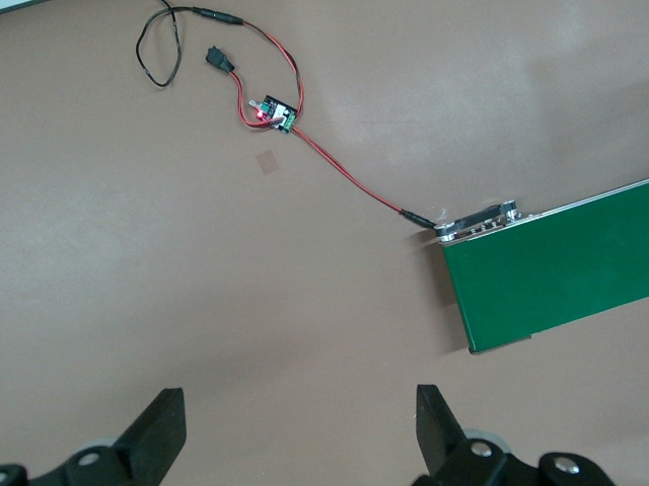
How far away from the viewer does point <509, 178> sit?
A) 30 centimeters B) 56 centimeters C) 106 centimeters
B

Is point <206, 430> more than 24 centimeters from where the picture was taken?
A) No B) Yes
B

Distance of point <445, 173> from camera < 100 centimeters?
A) No B) Yes
B

Camera-to-point <129, 80> range?
A) 53 centimeters B) 25 centimeters
A

What is the depth value of point <447, 135>?
A) 55 centimeters B) 32 centimeters
A

camera to point <375, 64> distance pls
A) 54 centimeters B) 26 centimeters
A

the depth at point <546, 148>?
A) 27 centimeters B) 56 centimeters
B

